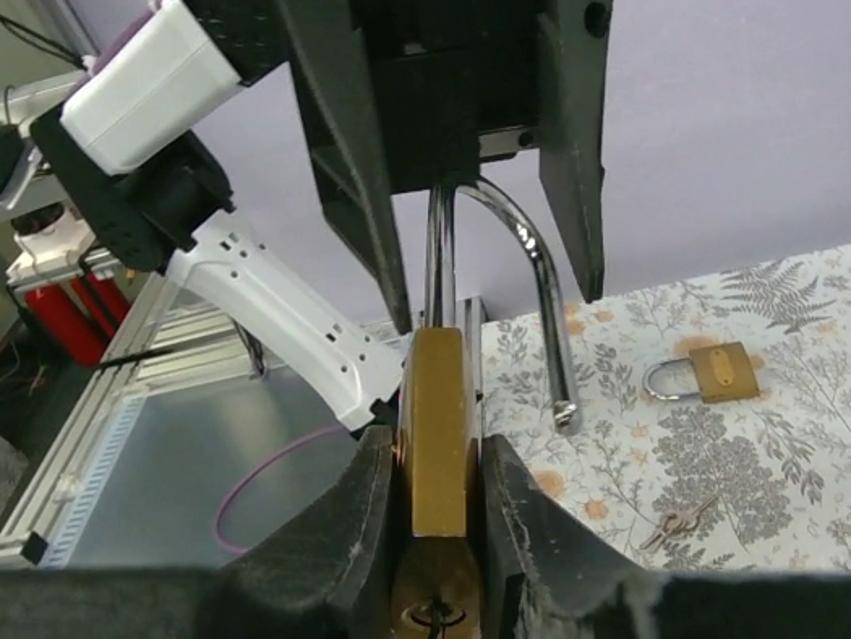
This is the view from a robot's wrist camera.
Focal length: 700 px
Depth of the key at (681,519) from the viewer? No need to be exact. About 576 mm
depth of the small brass padlock
No need to be exact. About 662 mm
What is the real-world size of the small brass padlock at its longest? No need to be exact. About 100 mm
